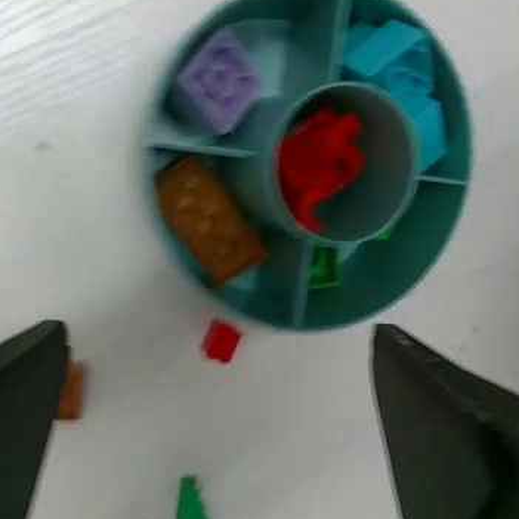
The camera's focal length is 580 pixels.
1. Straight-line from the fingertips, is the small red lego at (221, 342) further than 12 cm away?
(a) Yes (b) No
a
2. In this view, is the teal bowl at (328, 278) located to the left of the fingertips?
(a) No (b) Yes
a
